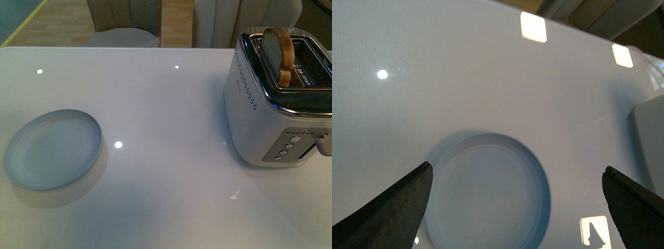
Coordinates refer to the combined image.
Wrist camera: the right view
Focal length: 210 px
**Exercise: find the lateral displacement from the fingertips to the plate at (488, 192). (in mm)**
left: 23 mm

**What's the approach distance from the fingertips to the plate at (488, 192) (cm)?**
~14.9 cm

